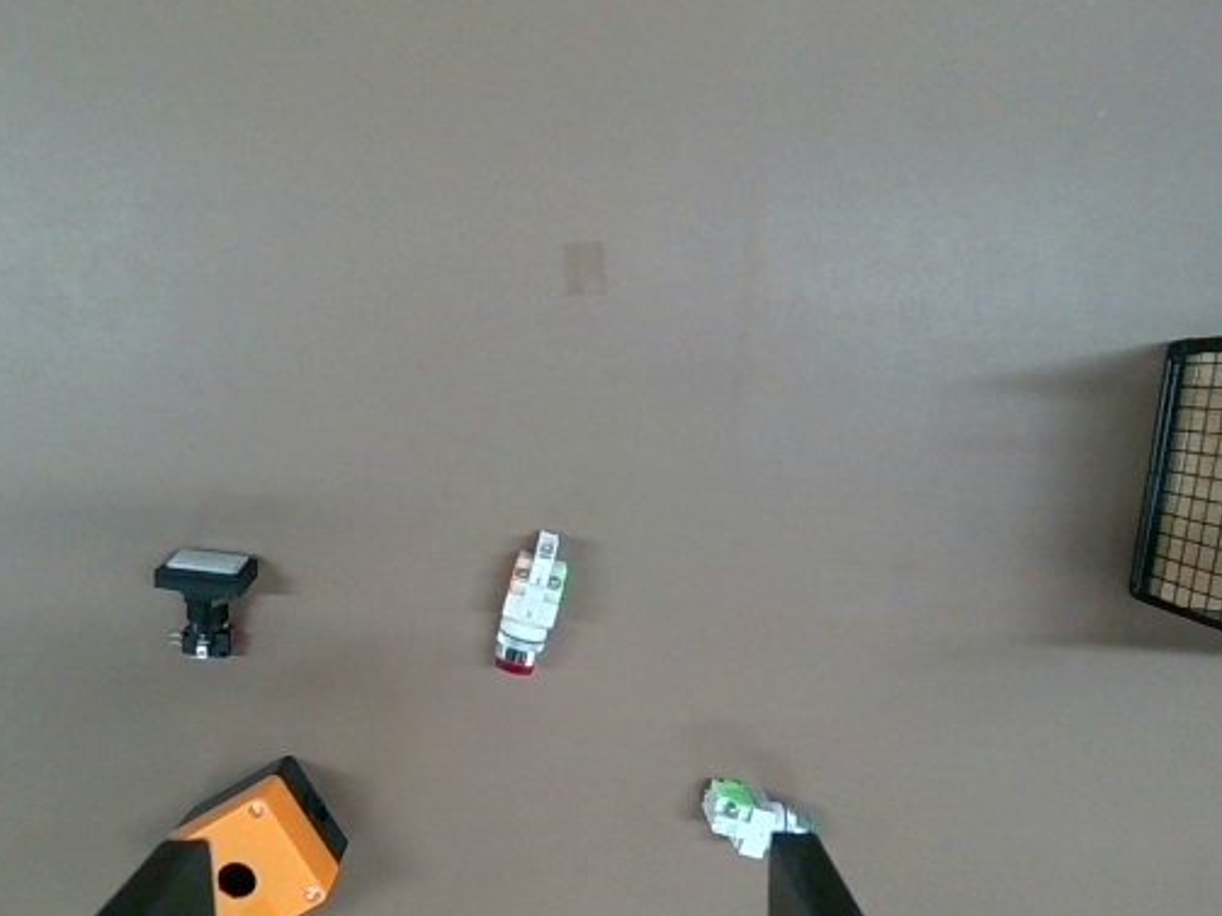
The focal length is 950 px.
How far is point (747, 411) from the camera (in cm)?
55.5
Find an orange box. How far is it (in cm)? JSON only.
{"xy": [266, 856], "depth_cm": 52.2}
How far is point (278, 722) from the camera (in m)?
0.579
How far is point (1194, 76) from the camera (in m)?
0.531
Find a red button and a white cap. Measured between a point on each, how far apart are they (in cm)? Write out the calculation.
Red button: at (535, 606), depth ≈ 53.4 cm
White cap: at (207, 594), depth ≈ 53.5 cm
Offset across the image ≈ 18.7 cm
Depth offset = 53.5 - 53.4 = 0.1 cm
Distance = √(offset across the image² + depth offset²) = √(18.7² + 0.1²) = 18.7 cm
